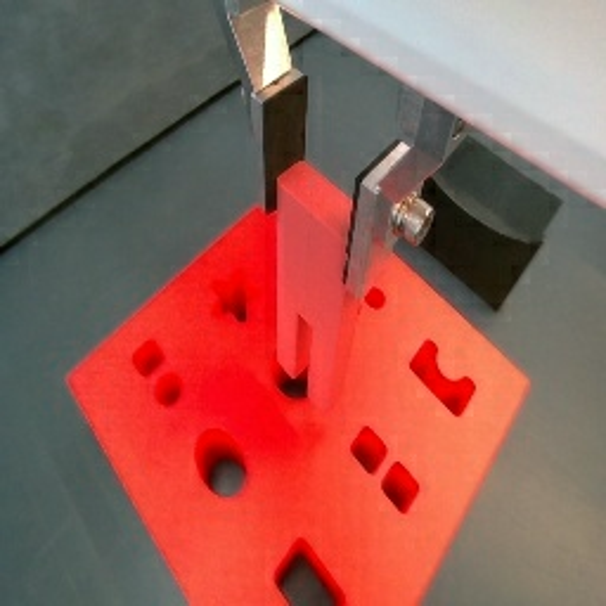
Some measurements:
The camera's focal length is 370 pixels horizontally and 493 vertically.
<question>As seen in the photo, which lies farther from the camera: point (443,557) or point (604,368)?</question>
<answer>Point (604,368) is further away.</answer>
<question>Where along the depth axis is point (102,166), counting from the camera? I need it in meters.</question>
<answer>I'd say 0.394 metres.</answer>
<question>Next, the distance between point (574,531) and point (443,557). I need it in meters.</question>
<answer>About 0.098 metres.</answer>
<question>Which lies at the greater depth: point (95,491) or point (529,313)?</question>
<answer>It's point (529,313).</answer>
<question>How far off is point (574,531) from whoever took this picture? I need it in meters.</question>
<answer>Close to 0.264 metres.</answer>
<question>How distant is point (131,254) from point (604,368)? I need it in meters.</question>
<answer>roughly 0.438 metres</answer>
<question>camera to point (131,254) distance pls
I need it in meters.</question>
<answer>I'd say 0.359 metres.</answer>
